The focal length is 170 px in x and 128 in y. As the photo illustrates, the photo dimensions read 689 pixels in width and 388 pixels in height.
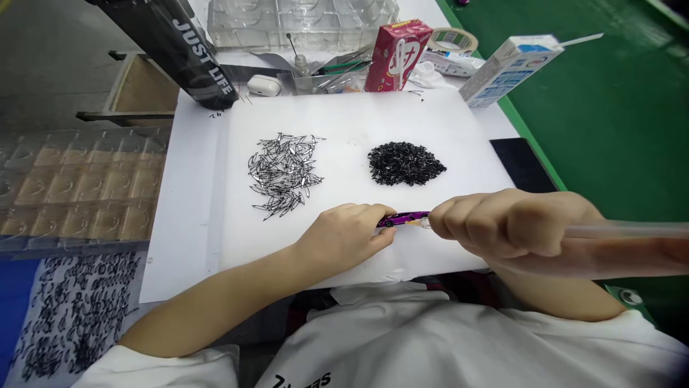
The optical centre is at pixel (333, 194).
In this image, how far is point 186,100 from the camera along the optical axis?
304 mm

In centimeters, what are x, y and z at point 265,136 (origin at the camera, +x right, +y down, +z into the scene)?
(-10.5, -12.0, 26.3)

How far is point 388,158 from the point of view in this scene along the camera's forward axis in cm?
24.9

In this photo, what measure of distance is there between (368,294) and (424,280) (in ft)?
0.444

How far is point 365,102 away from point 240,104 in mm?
214

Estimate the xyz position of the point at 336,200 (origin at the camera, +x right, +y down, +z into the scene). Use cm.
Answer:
(0.5, 1.0, 23.1)

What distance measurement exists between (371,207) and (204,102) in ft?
1.215

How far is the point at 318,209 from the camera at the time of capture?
0.740ft

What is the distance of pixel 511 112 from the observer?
0.333 meters

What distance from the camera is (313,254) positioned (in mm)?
146

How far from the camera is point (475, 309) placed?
0.755 feet

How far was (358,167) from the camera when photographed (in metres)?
0.251

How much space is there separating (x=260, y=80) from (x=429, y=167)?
13.74 inches

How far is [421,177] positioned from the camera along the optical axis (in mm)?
243

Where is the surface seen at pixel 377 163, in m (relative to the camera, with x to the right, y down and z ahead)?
(0.065, -0.060, 0.248)

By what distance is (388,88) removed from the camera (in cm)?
30.5

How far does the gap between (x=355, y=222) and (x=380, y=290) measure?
24.6 centimetres
